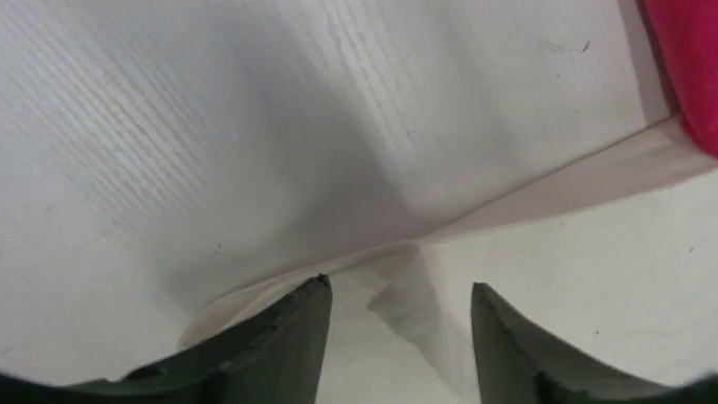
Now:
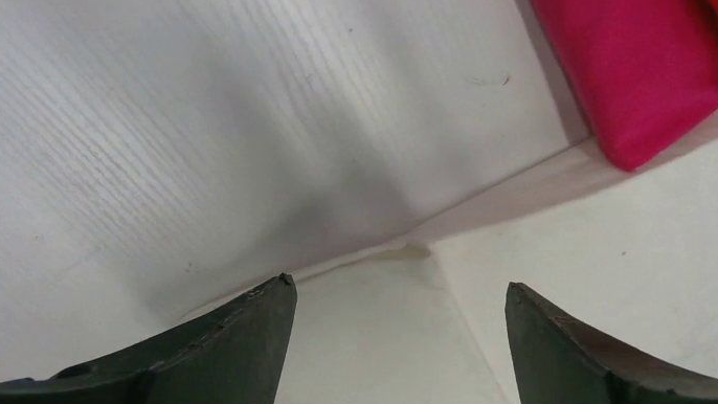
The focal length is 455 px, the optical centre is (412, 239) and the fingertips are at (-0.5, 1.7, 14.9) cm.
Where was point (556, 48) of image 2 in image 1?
[649, 9]
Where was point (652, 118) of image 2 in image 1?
out of view
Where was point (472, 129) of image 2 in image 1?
[543, 102]
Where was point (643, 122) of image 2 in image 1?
out of view
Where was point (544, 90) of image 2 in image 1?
[626, 60]
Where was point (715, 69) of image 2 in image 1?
out of view
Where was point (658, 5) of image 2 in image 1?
out of view
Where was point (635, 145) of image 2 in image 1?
out of view
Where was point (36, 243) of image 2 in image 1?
[47, 215]
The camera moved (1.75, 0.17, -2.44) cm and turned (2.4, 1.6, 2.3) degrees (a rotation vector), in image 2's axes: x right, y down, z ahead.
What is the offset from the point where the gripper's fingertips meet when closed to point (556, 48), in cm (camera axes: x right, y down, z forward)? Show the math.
In image 1: (649, 9)
Lens distortion: small
With the camera's turn undone = (649, 9) rotated by (-2.4, -1.6, -2.3) degrees = (620, 27)
Disparity in x = 620 - 556 = 64 px
Pixels from centre = 620 - 412 = 208 px
Depth = (focal length * move right - pixels from centre * move ahead) / disparity = (455 * 1.75 - 208 * (-2.44)) / 64 = (796.25 - (-507.52)) / 64 = 1303.77 / 64 = 20.4 cm
Right of the camera = (x - centre x) * depth / focal length = (556 - 412) * 20.4 / 455 = 6.5 cm
Down from the camera = (y - centre y) * depth / focal length = (48 - 239) * 20.4 / 455 = -8.6 cm
Offset = (right, down, depth) - fingertips = (6.5, -8.6, 20.4) - (-0.5, 1.7, 14.9) = (7.0, -10.3, 5.5) cm
If I closed now, would that point be between the fingertips? no
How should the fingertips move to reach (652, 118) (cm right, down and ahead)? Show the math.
In image 1: out of view, so can't triangulate
Depth ≈ 19.8 cm
Right of the camera ≈ 10.6 cm
Down from the camera ≈ -5.3 cm
Offset = (right, down, depth) - fingertips = (10.6, -5.3, 19.8) - (-0.5, 1.7, 14.9) = (11.1, -7.0, 4.9) cm
If I closed now, would that point be between the fingertips? no
